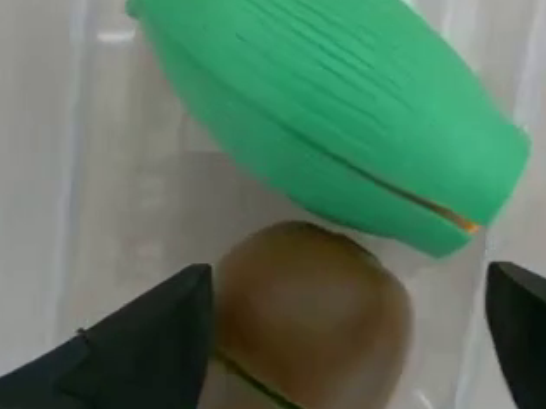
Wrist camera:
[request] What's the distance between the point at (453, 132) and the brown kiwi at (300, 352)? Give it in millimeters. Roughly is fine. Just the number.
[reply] 51
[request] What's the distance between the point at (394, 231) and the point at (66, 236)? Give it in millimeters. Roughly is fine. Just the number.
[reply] 89
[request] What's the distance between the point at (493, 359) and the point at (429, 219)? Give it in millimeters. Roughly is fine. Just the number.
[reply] 74
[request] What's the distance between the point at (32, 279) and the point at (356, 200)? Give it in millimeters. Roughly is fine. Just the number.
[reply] 96
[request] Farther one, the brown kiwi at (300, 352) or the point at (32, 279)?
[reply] point at (32, 279)
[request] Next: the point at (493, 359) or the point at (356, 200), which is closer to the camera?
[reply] point at (356, 200)
